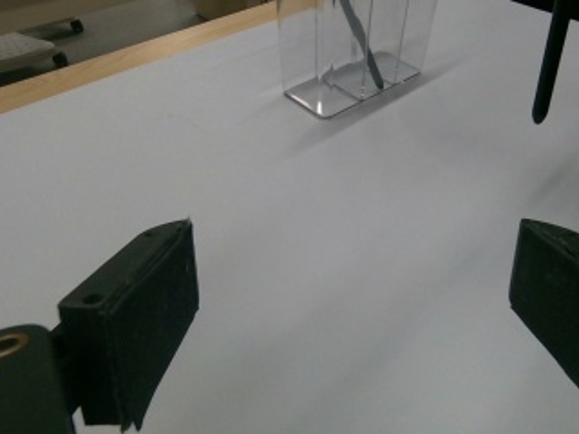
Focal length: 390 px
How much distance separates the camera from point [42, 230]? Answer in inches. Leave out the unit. 10.1
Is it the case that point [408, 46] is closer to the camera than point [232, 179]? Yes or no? no
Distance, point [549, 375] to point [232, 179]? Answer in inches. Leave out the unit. 8.5
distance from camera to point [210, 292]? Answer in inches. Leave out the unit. 8.6
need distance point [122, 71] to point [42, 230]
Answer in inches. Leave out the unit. 9.3
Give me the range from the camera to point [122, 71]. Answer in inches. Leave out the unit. 16.7
